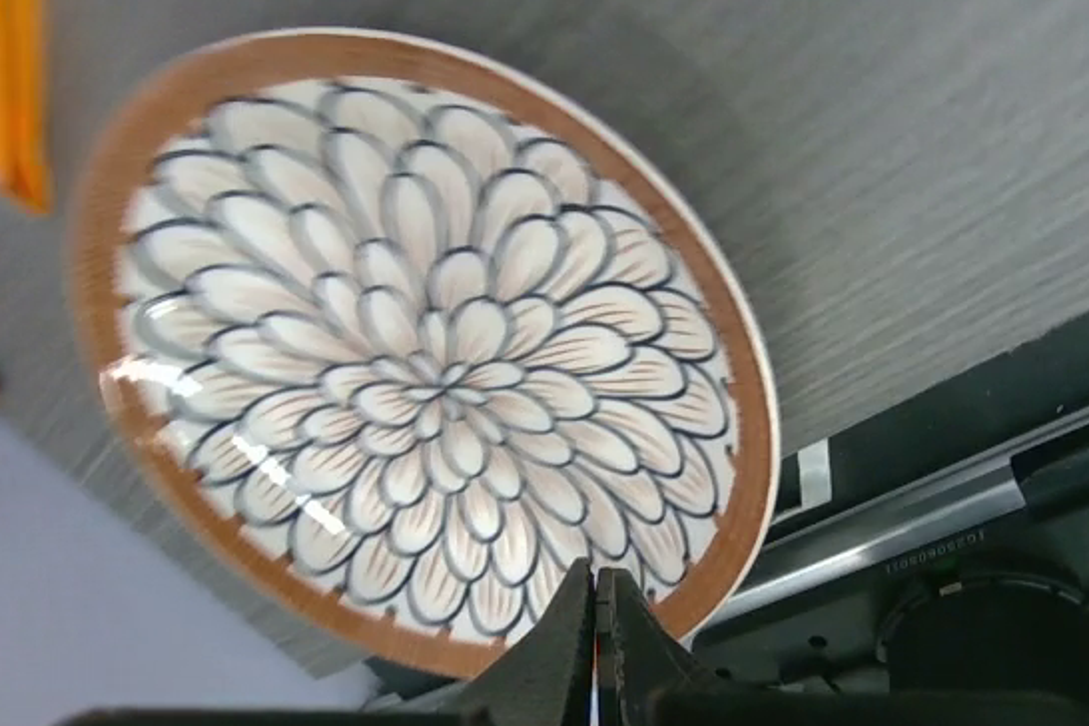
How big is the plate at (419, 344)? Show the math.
True size ≈ 19.7 cm
Opposite edges: (116, 119), (736, 583)
Size in the image = √((736 − 116)² + (583 − 119)²) = 774 px
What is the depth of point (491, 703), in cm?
8.0
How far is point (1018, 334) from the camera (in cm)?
20.0
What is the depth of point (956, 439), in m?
0.235
